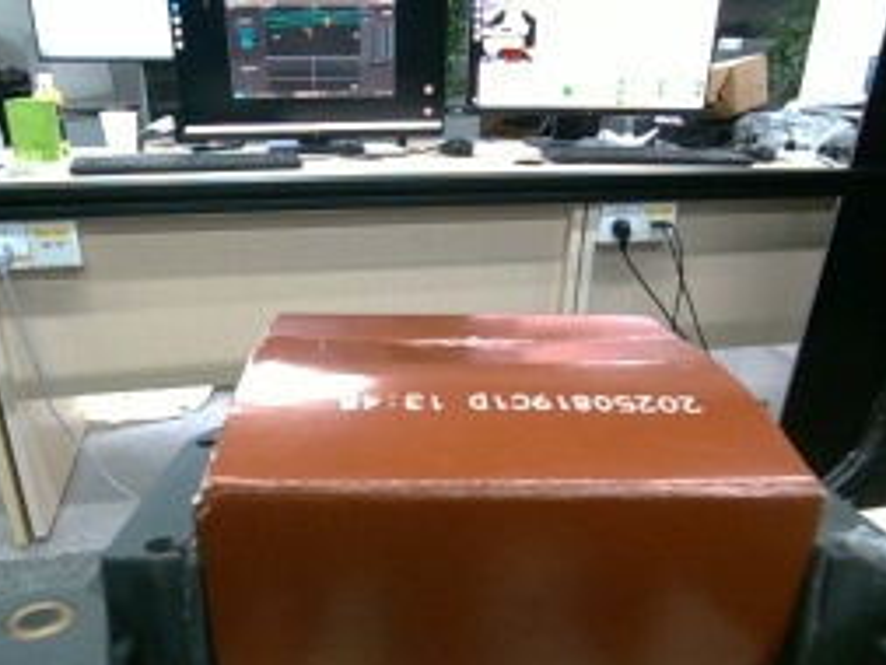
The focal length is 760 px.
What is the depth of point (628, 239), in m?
1.541
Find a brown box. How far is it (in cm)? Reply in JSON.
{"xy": [506, 509], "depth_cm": 6.8}
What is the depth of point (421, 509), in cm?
6.8
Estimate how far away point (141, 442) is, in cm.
196.8
